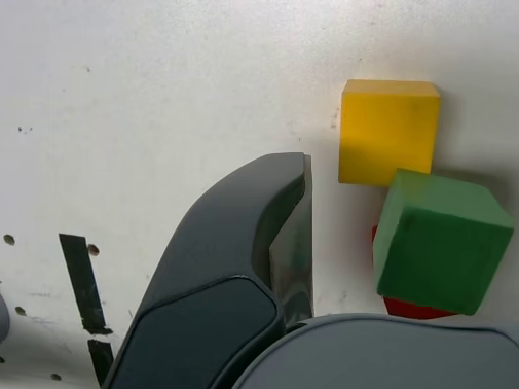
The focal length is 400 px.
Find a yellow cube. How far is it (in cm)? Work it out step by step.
Location: (390, 117)
Opposite edges: (340, 130), (434, 135)
Size in pixels = √((434 - 340)² + (135 - 130)²) = 94 px
Real size ≈ 3.8 cm
Distance from the camera = focal length · real size / size in pixels = 400 · 3.8 / 94 = 16.2 cm
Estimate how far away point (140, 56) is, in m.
0.209
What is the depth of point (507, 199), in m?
0.210
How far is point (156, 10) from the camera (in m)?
0.197
